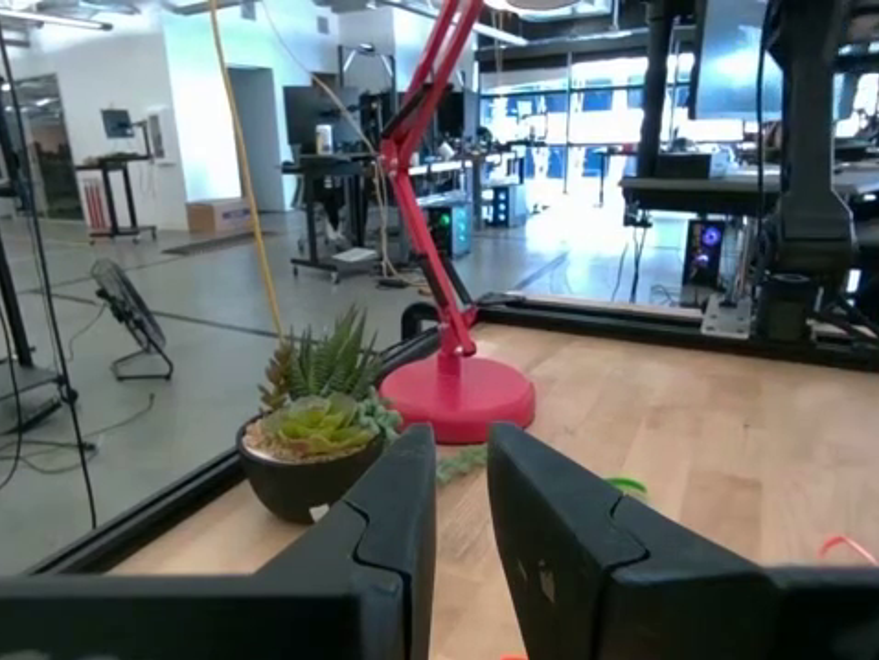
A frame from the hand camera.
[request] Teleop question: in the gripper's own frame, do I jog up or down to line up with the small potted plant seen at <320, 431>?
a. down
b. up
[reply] a. down
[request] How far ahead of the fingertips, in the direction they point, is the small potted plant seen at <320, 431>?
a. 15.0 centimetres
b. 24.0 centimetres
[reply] b. 24.0 centimetres
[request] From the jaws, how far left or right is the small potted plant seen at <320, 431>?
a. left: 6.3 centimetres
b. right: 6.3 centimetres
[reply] a. left: 6.3 centimetres
